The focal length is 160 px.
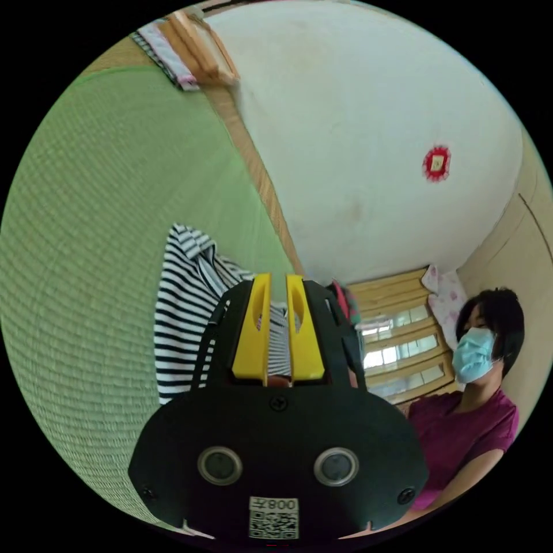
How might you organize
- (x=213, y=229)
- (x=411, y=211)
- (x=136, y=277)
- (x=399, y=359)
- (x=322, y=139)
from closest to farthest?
(x=136, y=277) → (x=213, y=229) → (x=322, y=139) → (x=411, y=211) → (x=399, y=359)

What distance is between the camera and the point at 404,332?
2.029 meters

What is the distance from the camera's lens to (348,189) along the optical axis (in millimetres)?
1136

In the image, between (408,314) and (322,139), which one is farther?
(408,314)

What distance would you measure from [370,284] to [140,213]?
2902 millimetres

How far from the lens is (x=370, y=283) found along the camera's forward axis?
2491mm

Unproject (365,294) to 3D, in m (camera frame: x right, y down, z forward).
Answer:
(1.438, 0.235, 2.453)

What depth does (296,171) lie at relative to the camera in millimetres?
1011

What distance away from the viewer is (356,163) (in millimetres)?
928

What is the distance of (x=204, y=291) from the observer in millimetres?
250

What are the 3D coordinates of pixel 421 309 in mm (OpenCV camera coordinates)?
(2358, 481, 2011)

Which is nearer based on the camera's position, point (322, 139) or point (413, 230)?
point (322, 139)

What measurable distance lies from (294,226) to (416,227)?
4.929ft

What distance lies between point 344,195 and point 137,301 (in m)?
1.468

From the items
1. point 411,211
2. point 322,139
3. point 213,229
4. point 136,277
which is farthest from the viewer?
point 411,211

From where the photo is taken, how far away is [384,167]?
0.915m

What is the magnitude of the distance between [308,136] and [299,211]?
2.122 ft

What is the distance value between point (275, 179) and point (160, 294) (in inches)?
46.33

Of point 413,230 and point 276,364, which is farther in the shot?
point 413,230

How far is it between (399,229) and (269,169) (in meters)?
1.551

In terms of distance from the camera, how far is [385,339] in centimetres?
212.3

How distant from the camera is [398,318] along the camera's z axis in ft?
7.006

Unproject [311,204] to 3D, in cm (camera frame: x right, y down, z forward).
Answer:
(27.9, -64.4, 127.9)
